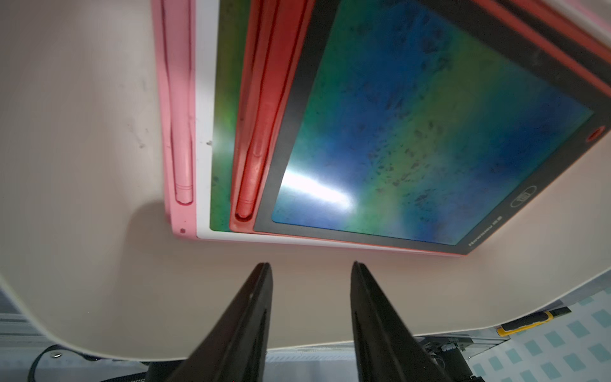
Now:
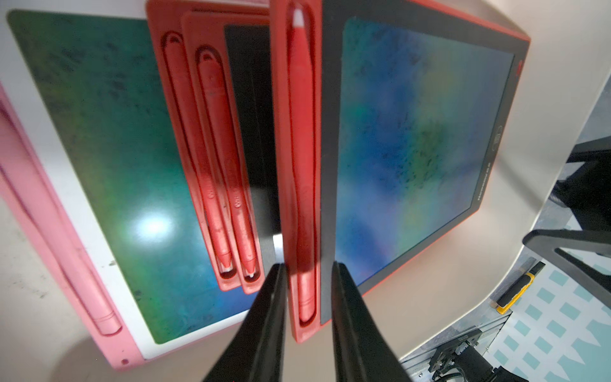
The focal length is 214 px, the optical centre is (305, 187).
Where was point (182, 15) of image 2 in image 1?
out of view
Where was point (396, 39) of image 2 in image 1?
moved
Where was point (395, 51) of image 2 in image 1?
moved
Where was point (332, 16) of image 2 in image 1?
out of view
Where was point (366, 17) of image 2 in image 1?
out of view
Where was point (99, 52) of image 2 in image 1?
out of view
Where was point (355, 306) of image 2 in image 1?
on the gripper
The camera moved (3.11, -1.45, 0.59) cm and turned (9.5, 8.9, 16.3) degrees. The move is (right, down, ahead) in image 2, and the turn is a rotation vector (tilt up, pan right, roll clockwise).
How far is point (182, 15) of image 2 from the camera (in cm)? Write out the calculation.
Match in image 1: out of view, so can't triangulate
Depth by eye ≈ 8.4 cm
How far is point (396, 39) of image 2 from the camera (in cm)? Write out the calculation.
Match in image 1: it moved, so can't triangulate
Depth by eye ≈ 8.9 cm
